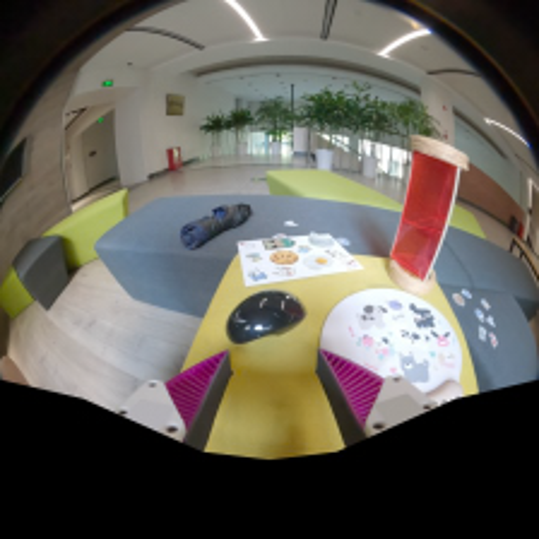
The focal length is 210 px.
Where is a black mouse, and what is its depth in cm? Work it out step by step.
Position in the image: (265, 314)
Edge pixels: (228, 324), (299, 304)
Size in the image = √((299 - 228)² + (324 - 304)²) = 74 px
Actual size ≈ 9.3 cm
Distance = focal length · actual size / size in the image = 210 · 9.3 / 74 = 26.4 cm
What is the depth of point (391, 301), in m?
0.280
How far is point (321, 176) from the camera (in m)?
1.179
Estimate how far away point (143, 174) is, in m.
3.523
